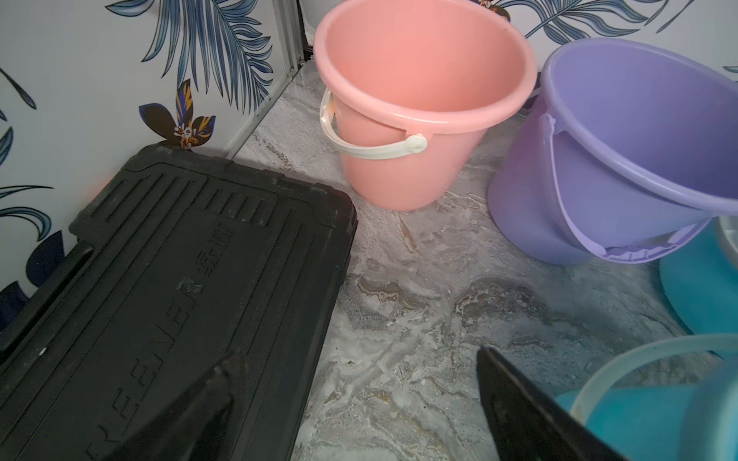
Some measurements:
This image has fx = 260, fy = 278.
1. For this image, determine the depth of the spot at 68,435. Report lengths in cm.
18.8 cm
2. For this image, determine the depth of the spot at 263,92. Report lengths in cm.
45.7 cm
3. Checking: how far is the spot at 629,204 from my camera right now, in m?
0.209 m
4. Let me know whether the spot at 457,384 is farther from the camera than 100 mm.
yep
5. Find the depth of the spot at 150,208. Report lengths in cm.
26.0 cm
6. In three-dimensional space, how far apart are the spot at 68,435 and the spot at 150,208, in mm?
174 mm
